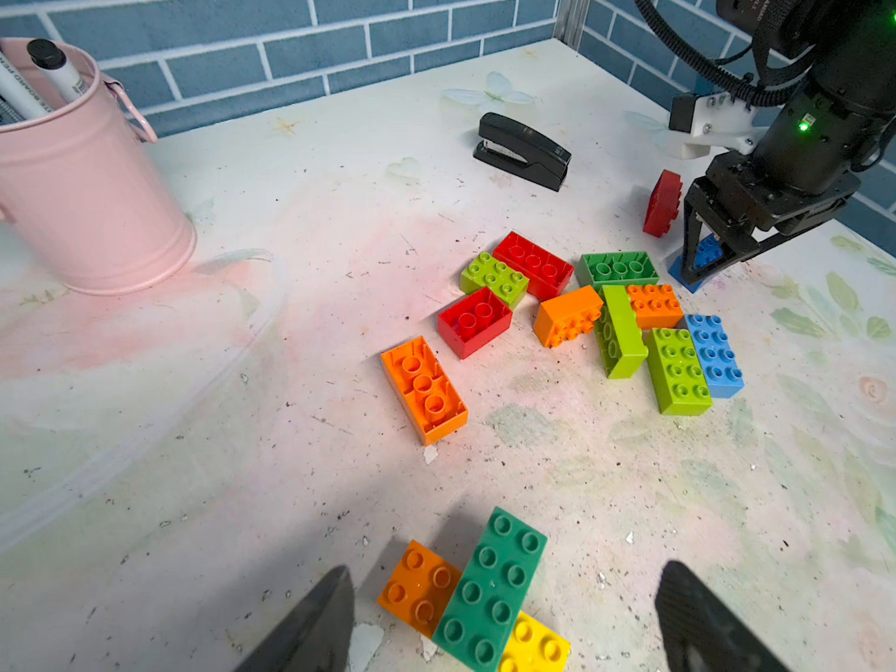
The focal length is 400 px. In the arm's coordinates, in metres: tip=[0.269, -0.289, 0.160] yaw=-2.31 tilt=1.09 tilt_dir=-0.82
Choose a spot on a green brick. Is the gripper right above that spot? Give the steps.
Green brick: pixel (492, 589)
Spot straight below the gripper: (467, 604)
Gap right in the picture ≈ 0.012 m
Gap up in the picture ≈ 0.007 m
Picture right, in the arm's axes = (cos(yaw), sin(yaw)) = (cos(-2.31), sin(-2.31)) = (-0.674, -0.739)
Picture up, in the arm's axes = (-sin(yaw), cos(yaw)) = (0.739, -0.674)
Move = gap right × picture right + gap up × picture up = 0.012 × (-0.674, -0.739) + 0.007 × (0.739, -0.674) = (-0.003, -0.014) m
Goal = tip + move = (0.269, -0.289) + (-0.003, -0.014) = (0.266, -0.303) m
Distance to move = √((-0.003)² + (-0.014)²) = 0.014 m
Lined up (within 0.02 m)? 0.014 < 0.02, so yes
